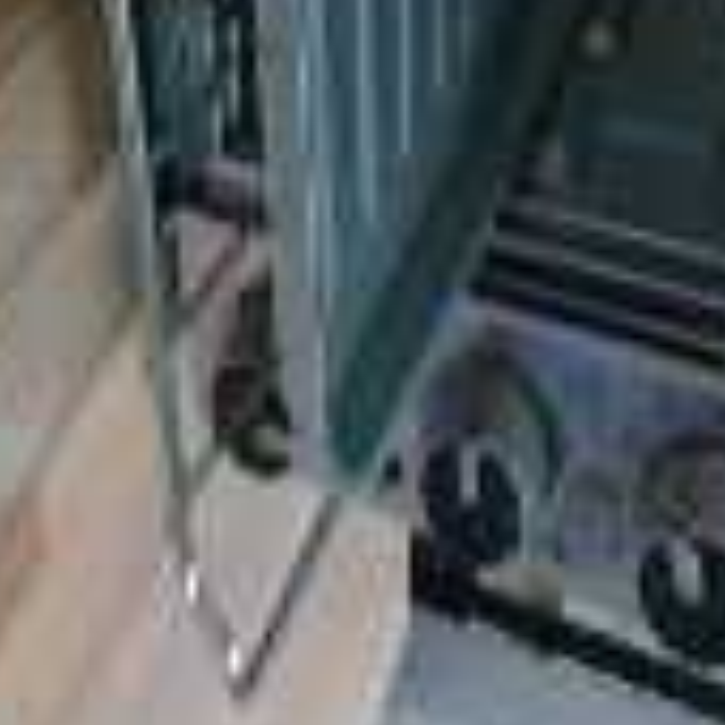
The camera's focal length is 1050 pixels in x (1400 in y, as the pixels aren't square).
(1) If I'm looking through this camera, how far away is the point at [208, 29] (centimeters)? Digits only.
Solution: 29.4
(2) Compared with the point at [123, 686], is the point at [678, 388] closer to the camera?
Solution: Yep.
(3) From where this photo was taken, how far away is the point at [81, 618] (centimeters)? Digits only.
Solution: 32.9
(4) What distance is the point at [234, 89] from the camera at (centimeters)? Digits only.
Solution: 30.3
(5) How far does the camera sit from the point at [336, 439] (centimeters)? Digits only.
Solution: 20.6
